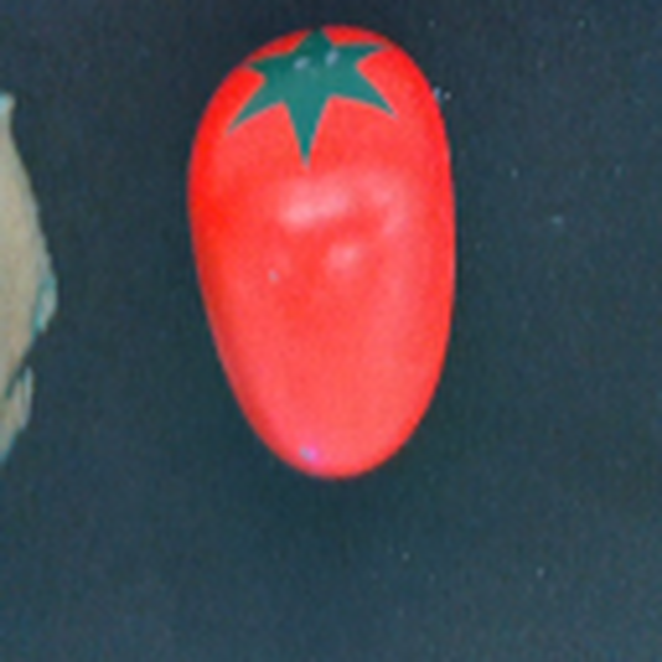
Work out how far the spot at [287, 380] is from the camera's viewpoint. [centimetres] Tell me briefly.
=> The spot at [287, 380] sits 12.1 cm from the camera.
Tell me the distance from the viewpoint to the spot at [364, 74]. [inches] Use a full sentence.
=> From the lens, the spot at [364, 74] is about 4.4 in away.
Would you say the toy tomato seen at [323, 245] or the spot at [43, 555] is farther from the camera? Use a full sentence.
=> Given the toy tomato seen at [323, 245] and the spot at [43, 555], the farther one from the lens is the spot at [43, 555].
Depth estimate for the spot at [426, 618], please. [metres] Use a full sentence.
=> The distance between the lens and the spot at [426, 618] is 0.193 m.
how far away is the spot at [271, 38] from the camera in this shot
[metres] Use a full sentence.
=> The distance between the lens and the spot at [271, 38] is 0.126 m.
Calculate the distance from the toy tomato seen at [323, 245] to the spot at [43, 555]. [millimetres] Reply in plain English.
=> Straight-line distance, the toy tomato seen at [323, 245] to the spot at [43, 555]: 118 mm.
